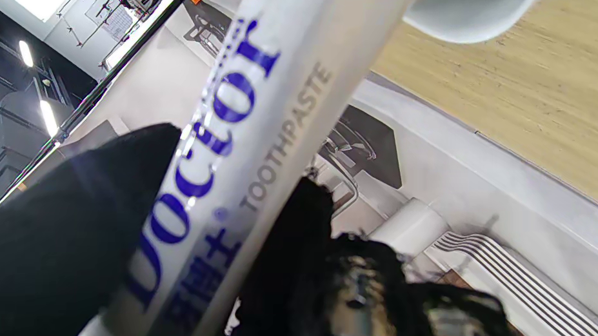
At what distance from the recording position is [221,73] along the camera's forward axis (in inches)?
2.65

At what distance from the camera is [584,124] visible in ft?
0.992

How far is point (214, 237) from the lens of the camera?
6.6cm

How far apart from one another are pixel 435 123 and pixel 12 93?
16.662ft

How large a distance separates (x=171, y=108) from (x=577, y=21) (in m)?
0.724

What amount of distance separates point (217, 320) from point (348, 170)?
50.2 centimetres

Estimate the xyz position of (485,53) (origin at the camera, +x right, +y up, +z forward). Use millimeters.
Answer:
(157, 97, 329)

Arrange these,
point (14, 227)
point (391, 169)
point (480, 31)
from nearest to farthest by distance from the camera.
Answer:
1. point (14, 227)
2. point (480, 31)
3. point (391, 169)

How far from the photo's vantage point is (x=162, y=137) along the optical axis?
0.248ft

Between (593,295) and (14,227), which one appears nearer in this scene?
(14,227)

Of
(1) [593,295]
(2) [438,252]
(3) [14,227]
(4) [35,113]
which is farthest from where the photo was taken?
(4) [35,113]

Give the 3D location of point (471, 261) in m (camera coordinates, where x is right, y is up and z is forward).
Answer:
(0.192, -0.106, 0.419)

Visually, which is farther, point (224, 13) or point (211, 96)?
point (224, 13)

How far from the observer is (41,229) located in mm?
55

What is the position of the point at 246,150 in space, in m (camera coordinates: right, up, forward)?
(-0.010, 0.003, 0.065)

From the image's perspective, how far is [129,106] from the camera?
0.844m

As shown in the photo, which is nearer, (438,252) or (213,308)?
(213,308)

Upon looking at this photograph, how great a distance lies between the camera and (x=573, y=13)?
9.30 inches

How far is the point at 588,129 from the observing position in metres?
0.304

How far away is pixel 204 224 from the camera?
65 millimetres

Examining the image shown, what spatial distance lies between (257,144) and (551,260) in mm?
435

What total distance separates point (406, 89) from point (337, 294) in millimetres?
488

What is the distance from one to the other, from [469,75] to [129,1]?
4747 mm
